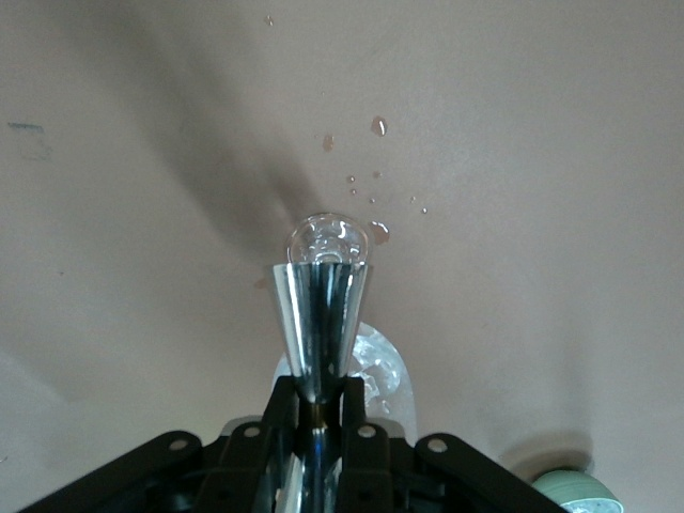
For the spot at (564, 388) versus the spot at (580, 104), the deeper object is the spot at (564, 388).
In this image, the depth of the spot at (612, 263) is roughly 376 millimetres.
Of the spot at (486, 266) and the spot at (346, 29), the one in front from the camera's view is the spot at (346, 29).
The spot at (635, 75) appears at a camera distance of 280 millimetres.
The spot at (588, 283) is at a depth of 388 millimetres.
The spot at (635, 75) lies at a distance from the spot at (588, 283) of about 186 millimetres.
